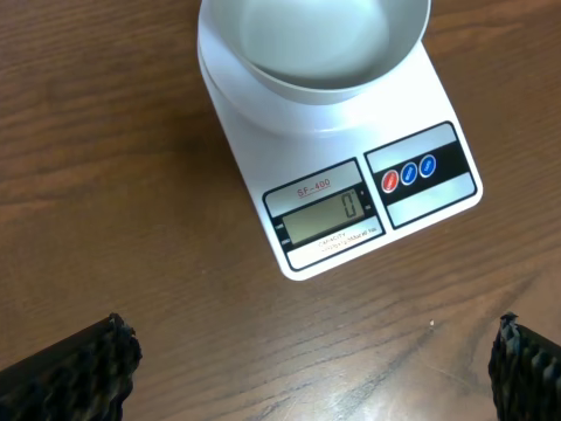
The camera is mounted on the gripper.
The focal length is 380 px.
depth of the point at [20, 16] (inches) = 11.3
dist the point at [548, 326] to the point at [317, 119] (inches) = 8.7
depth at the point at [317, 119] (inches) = 9.4
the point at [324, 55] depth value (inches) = 9.4
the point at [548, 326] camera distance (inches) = 10.0
